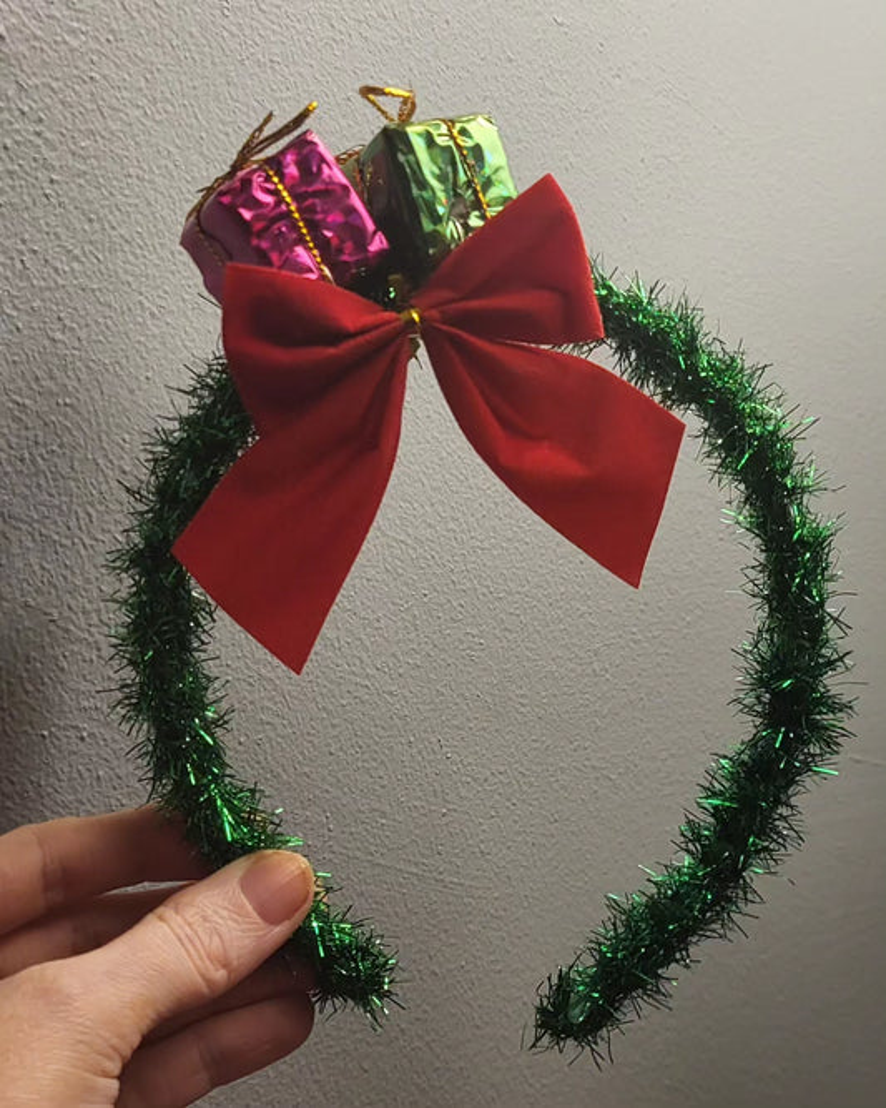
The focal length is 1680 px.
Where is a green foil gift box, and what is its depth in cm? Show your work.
Pixel: (431, 182)
Edges: (411, 93), (429, 273)
Span in pixels = √((429 − 411)² + (273 − 93)²) = 181 px
Real span ≈ 3.8 cm
Distance = focal length × real span ÷ span in pixels = 1680 × 3.8 ÷ 181 = 35.3 cm
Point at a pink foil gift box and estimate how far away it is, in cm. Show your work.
Pixel: (285, 217)
Edges: (190, 213), (371, 220)
Span in pixels = √((371 − 190)² + (220 − 213)²) = 181 px
Real span ≈ 3.7 cm
Distance = focal length × real span ÷ span in pixels = 1680 × 3.7 ÷ 181 = 34.3 cm
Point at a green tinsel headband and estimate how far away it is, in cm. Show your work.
Pixel: (732, 786)
Edges: (120, 699), (845, 666)
Span in pixels = √((845 − 120)² + (699 − 666)²) = 726 px
Real span ≈ 17.0 cm
Distance = focal length × real span ÷ span in pixels = 1680 × 17.0 ÷ 726 = 39.3 cm
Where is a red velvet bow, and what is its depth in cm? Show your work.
Pixel: (359, 396)
Edges: (175, 546), (599, 336)
Span in pixels = √((599 − 175)² + (546 − 336)²) = 473 px
Real span ≈ 9.9 cm
Distance = focal length × real span ÷ span in pixels = 1680 × 9.9 ÷ 473 = 35.2 cm
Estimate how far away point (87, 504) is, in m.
0.421
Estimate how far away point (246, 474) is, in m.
0.349
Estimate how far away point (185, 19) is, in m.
0.424
